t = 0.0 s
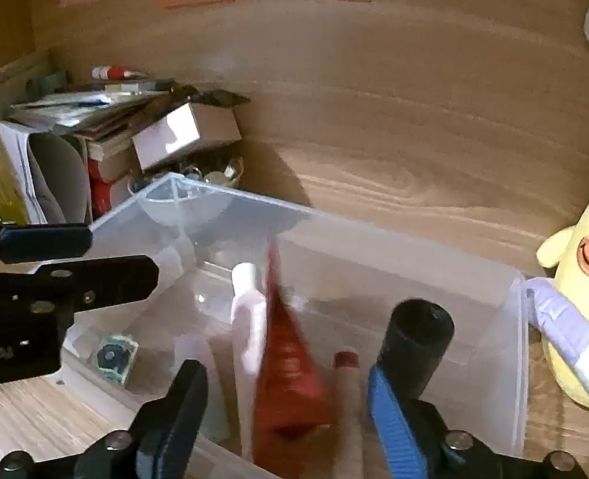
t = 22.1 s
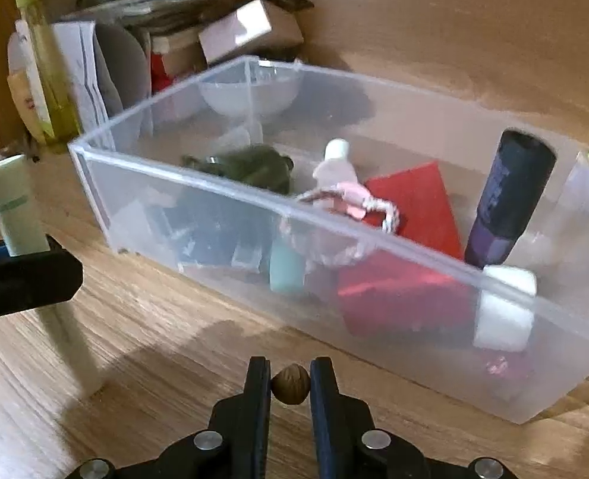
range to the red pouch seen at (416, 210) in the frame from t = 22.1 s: 19 centimetres.
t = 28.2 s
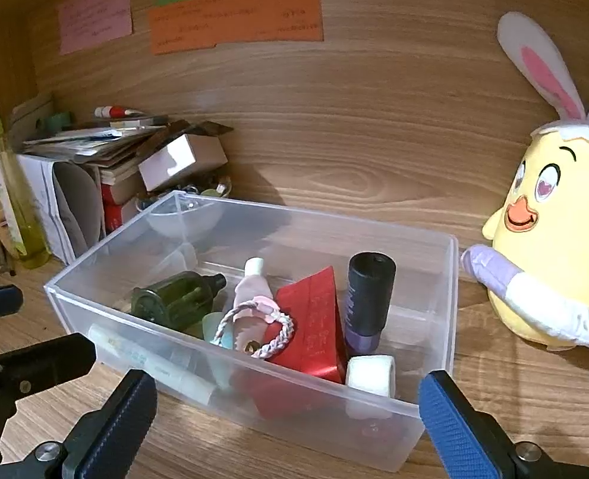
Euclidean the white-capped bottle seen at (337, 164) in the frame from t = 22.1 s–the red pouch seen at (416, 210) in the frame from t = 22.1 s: 7 centimetres.
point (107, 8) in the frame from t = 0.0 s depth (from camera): 32 centimetres.
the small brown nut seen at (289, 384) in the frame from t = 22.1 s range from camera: 12 centimetres.
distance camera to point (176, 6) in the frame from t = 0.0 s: 30 centimetres.
